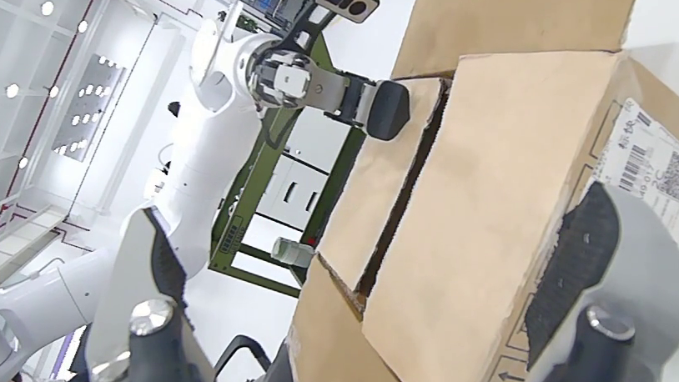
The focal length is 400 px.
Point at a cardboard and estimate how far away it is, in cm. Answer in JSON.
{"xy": [359, 219], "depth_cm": 41.4}
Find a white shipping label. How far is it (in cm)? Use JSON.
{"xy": [641, 161], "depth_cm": 22.3}
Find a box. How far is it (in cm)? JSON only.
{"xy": [526, 103], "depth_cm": 24.8}
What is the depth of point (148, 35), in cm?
612.1
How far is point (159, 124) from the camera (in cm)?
613.7
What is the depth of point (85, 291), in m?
0.522
